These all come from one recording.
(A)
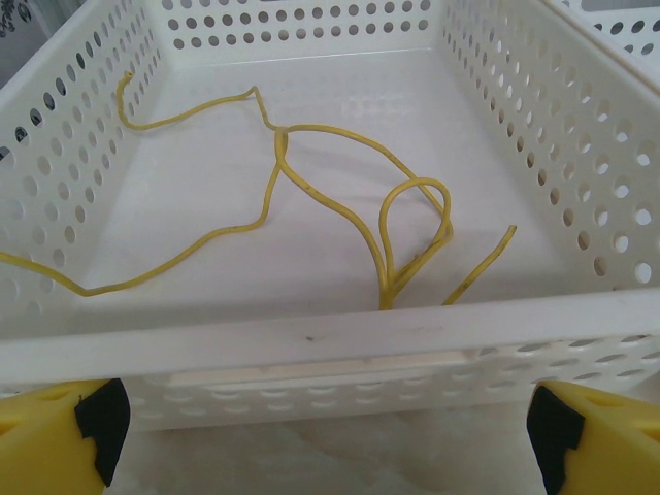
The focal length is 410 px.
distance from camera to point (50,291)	6.9 in
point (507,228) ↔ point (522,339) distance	5.5 in
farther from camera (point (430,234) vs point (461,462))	Point (430,234)
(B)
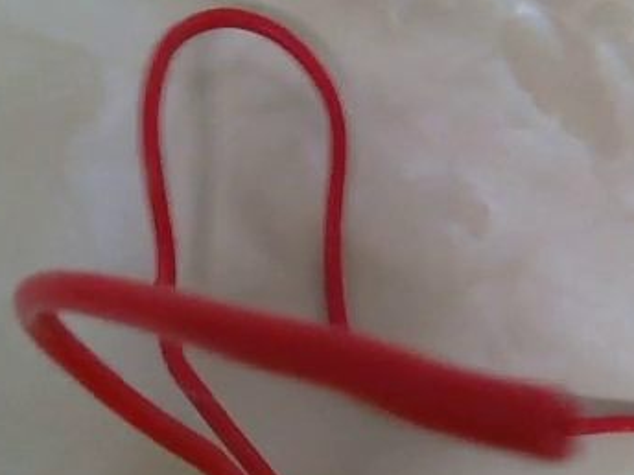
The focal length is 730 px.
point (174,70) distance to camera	4.7 in
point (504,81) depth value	4.9 in
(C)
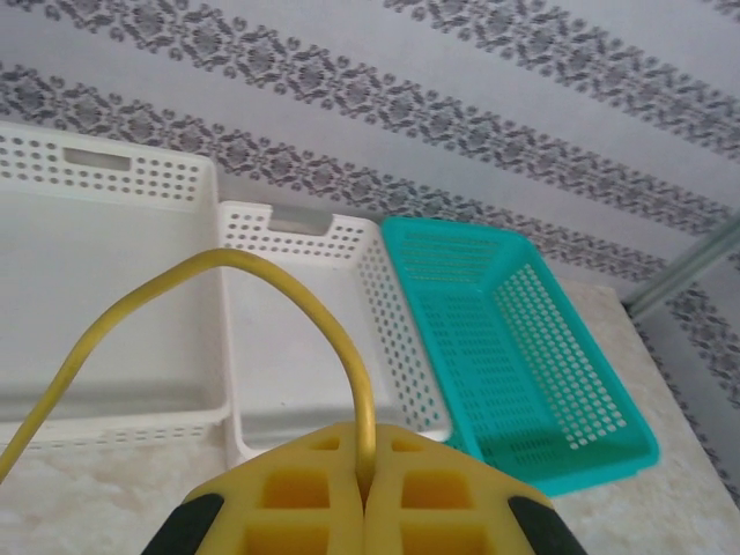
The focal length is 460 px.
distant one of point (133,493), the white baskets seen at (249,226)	The white baskets seen at (249,226)
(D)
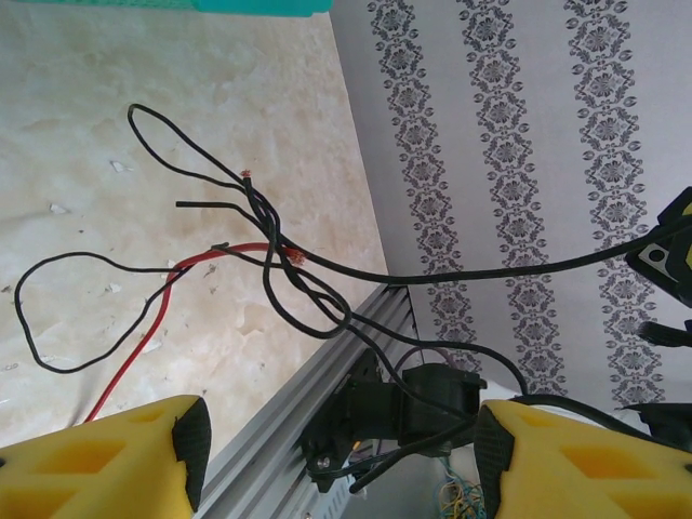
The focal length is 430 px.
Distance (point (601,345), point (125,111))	28.5 in
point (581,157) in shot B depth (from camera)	4.9 in
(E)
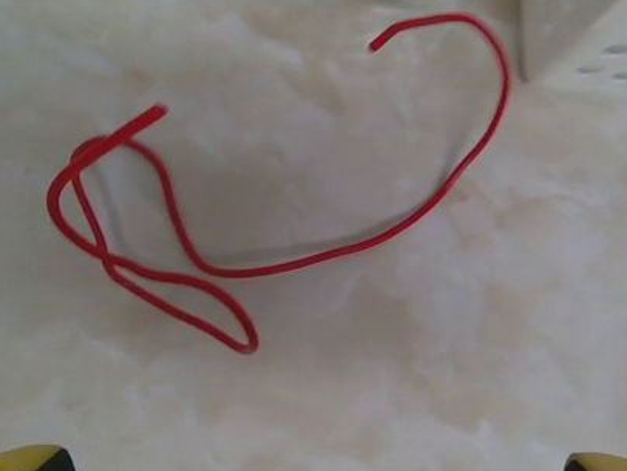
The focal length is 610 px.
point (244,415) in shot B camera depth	4.4 in
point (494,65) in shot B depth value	4.9 in
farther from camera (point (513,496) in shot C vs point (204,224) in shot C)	Point (204,224) in shot C
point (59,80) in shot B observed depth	4.6 in
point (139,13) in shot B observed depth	4.7 in
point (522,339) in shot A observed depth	3.3 in
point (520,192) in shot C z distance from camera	27.5 in
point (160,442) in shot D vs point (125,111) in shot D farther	Point (125,111) in shot D
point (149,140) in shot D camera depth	11.6 in
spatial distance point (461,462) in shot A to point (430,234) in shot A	4.2 in
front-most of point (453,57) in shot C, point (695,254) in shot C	Point (453,57) in shot C
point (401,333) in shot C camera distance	20.6 in
